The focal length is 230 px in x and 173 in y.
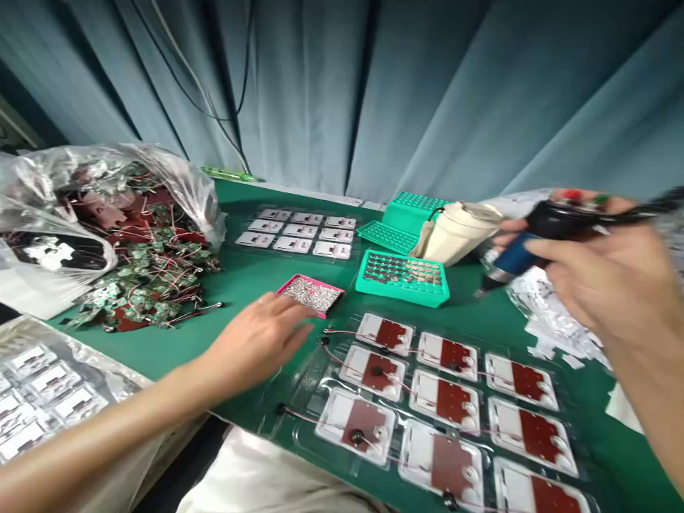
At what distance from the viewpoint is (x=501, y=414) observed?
260mm

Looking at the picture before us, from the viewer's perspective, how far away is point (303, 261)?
417 millimetres

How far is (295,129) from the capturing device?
550mm

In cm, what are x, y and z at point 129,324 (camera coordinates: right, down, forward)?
(-29.3, 12.5, 27.5)

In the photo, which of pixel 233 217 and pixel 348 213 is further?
pixel 348 213

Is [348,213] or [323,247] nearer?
[323,247]

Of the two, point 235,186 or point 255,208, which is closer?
point 255,208

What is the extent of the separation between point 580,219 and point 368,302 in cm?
25.8

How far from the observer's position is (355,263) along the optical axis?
43.1 cm

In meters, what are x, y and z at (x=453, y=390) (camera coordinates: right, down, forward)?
(0.124, 0.202, 0.270)

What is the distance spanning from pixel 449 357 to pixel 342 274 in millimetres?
213

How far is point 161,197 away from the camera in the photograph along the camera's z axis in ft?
1.058

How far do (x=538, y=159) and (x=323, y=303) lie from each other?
55.0cm

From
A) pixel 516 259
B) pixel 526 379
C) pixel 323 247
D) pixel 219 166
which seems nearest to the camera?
pixel 516 259

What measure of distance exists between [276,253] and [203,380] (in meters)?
0.288

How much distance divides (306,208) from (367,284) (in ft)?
1.106

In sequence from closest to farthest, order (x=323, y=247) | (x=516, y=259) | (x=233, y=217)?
(x=516, y=259) → (x=323, y=247) → (x=233, y=217)

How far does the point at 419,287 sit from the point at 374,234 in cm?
20.0

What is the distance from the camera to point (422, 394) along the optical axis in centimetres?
26.1

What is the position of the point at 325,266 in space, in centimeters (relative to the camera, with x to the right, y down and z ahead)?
(-3.2, 2.4, 41.6)

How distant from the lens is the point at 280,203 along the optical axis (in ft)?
1.895

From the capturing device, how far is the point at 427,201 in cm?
52.7

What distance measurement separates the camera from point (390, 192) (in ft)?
2.101
